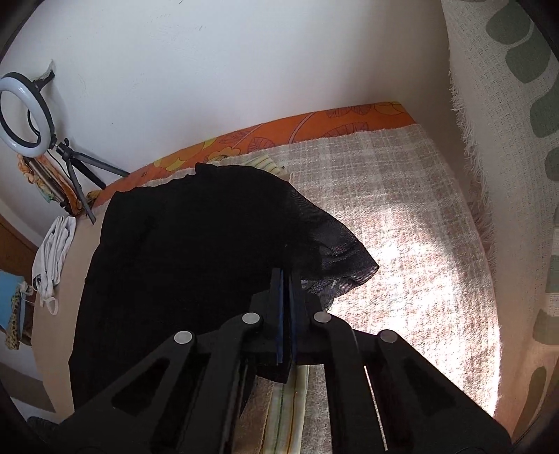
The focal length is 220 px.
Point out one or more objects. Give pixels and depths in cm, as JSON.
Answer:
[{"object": "checked blanket", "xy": [401, 227], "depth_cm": 14.9}]

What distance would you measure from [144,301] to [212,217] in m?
0.11

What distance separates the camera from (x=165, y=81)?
24.3 cm

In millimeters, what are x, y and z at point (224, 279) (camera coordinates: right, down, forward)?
(-44, 46, 158)

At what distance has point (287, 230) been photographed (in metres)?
0.17

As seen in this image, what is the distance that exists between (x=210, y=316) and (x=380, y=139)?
0.24m

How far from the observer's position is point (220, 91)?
26.9 cm

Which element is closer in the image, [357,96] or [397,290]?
[397,290]

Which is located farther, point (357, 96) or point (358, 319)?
point (357, 96)

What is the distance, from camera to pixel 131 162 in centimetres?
38.2

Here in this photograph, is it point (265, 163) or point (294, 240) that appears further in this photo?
point (265, 163)

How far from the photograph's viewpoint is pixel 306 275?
0.14 meters

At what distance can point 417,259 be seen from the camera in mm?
132

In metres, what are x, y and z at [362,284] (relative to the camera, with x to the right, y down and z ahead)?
(0.056, 0.044, 0.136)

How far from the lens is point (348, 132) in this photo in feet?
0.80

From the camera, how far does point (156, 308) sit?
165mm

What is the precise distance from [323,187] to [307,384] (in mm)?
165

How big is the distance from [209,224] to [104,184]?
0.49 meters
